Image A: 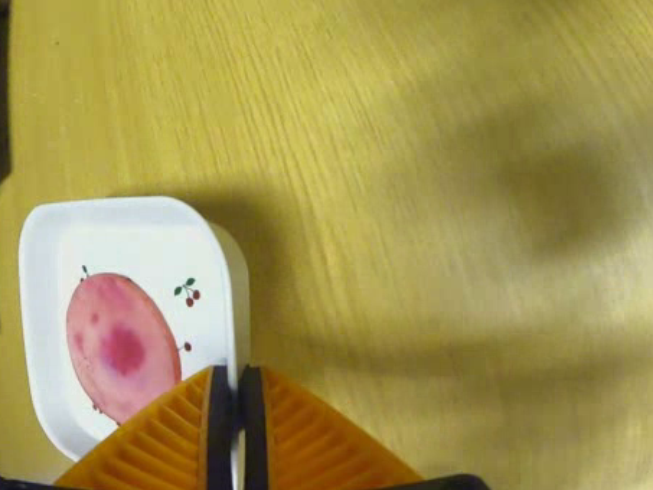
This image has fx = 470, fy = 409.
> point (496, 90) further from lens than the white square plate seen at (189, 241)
no
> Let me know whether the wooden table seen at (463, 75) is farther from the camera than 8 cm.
yes
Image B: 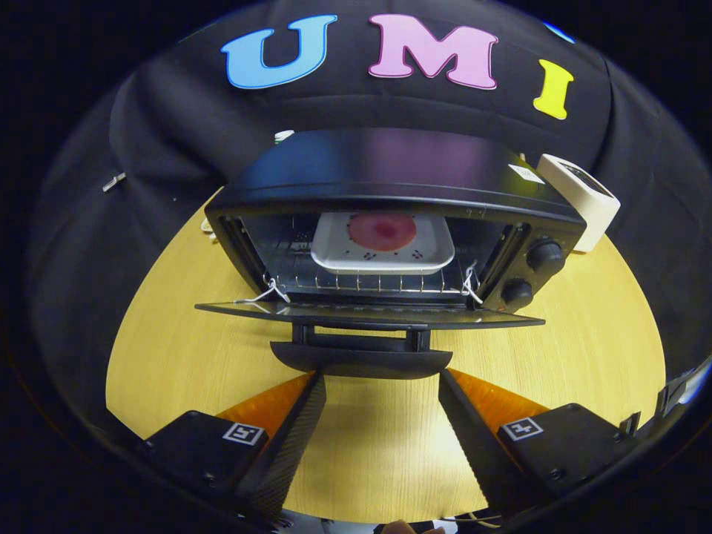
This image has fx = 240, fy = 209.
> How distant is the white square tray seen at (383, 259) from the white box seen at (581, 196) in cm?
roughly 34.3 cm
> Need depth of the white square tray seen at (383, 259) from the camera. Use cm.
roughly 25.1 cm
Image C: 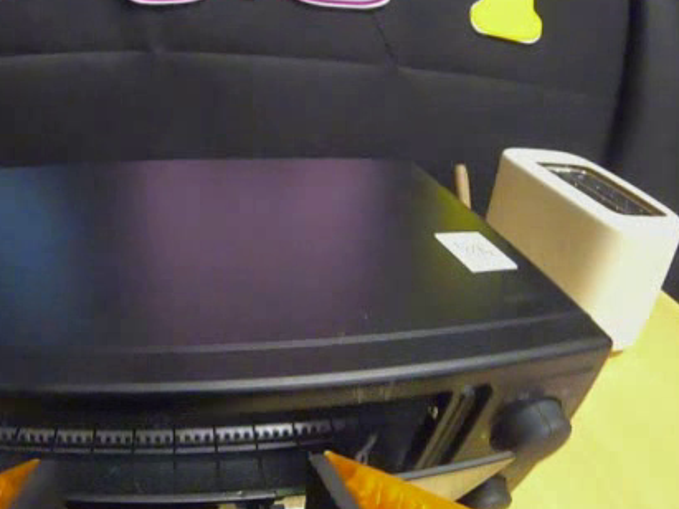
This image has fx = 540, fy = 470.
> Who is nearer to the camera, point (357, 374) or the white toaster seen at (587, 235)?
point (357, 374)
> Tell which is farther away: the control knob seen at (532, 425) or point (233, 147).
point (233, 147)
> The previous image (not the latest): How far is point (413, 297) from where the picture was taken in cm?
roughly 22.7 cm
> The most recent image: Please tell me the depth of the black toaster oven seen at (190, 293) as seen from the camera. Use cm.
roughly 20.9 cm
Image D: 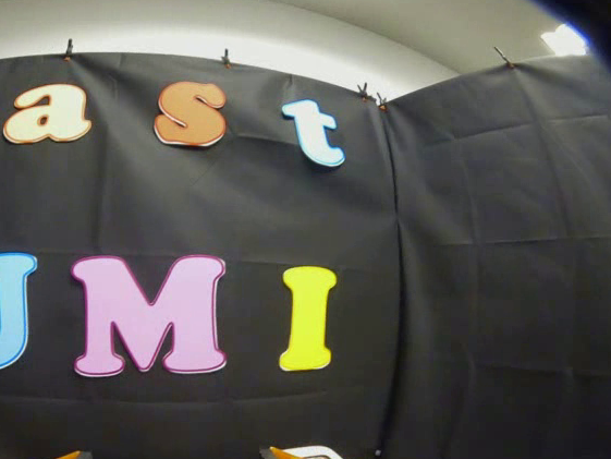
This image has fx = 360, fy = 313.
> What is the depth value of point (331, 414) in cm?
roughly 88.1 cm
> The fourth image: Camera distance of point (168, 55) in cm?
roughly 96.8 cm
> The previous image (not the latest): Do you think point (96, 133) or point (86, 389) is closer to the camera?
point (86, 389)
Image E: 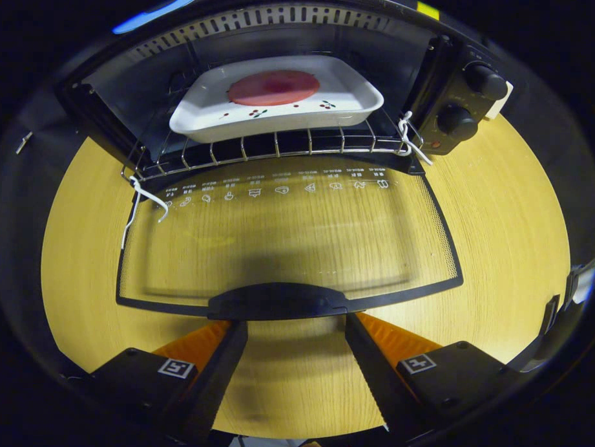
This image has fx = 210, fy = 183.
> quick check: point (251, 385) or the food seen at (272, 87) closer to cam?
point (251, 385)
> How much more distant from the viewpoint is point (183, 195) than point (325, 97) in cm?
roughly 2.9 cm
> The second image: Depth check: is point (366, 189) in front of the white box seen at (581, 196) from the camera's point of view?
yes
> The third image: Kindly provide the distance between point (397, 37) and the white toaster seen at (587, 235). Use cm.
roughly 42.1 cm
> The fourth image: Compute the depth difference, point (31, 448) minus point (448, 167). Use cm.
roughly -62.3 cm
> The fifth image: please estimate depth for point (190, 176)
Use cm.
roughly 18.0 cm
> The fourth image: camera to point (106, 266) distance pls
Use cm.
roughly 70.3 cm
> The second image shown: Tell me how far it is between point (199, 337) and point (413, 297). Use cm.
roughly 25.3 cm
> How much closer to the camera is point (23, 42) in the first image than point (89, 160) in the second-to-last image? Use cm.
45.5 cm
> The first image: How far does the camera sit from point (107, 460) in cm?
roughly 9.0 cm
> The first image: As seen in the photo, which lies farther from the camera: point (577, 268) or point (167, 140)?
point (167, 140)
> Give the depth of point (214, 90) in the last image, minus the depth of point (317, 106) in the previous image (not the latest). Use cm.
-100.7 cm
